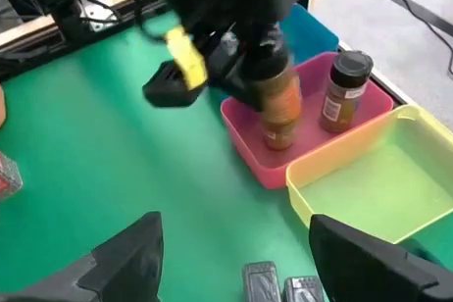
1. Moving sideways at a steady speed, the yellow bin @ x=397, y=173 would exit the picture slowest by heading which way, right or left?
left
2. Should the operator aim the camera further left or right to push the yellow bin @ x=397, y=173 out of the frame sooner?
left
